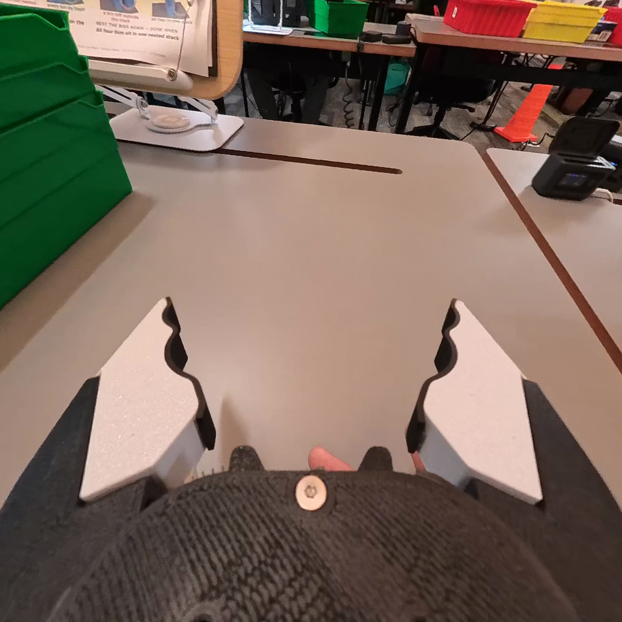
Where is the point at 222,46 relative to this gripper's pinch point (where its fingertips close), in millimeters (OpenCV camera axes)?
(-108, -307, 165)

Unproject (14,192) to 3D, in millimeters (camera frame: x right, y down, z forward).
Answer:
(-239, -96, 211)

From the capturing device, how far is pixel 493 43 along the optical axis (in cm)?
110.9

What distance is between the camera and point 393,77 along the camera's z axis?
301.1 centimetres

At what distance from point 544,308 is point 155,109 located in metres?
0.705

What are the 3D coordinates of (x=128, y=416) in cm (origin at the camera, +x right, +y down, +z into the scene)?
(-4.7, 2.7, 6.7)

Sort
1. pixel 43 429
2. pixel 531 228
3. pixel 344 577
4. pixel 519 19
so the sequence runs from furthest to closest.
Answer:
pixel 519 19 > pixel 531 228 > pixel 43 429 > pixel 344 577

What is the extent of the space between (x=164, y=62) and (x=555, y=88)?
537.6 centimetres

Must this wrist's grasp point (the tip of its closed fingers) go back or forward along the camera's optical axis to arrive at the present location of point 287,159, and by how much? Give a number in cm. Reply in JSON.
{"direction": "forward", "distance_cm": 28.0}

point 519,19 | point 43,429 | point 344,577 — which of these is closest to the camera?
point 344,577

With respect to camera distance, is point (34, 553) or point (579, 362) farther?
point (579, 362)

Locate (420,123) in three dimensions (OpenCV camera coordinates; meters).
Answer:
(1.119, -1.922, 2.671)

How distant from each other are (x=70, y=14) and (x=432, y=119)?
11.052ft

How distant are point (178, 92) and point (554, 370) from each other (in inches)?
20.44

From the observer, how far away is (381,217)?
342mm

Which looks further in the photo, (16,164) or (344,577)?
(16,164)

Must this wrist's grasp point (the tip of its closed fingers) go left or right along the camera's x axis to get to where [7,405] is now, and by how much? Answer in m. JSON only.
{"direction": "left", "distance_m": 0.205}

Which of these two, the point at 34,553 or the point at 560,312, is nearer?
the point at 34,553

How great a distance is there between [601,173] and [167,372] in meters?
0.590

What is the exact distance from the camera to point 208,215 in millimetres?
322

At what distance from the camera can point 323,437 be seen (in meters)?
0.176

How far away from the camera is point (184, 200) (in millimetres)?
340

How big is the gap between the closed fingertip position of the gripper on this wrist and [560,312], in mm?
267

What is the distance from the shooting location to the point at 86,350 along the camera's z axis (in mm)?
204

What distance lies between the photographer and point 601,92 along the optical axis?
1413mm

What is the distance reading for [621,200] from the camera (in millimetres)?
419

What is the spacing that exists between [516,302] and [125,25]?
0.544 metres
